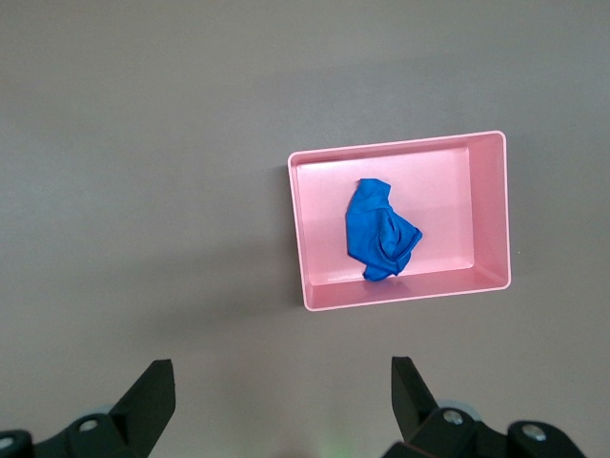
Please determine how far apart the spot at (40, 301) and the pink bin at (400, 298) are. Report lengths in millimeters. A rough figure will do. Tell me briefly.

About 631 mm, straight-line.

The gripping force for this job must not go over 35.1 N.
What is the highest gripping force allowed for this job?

The highest gripping force allowed is 35.1 N.

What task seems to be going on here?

Moving a blue cloth into or out of a pink bin

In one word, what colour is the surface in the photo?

Grey

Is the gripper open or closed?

The gripper is open, with its two jaws apart.

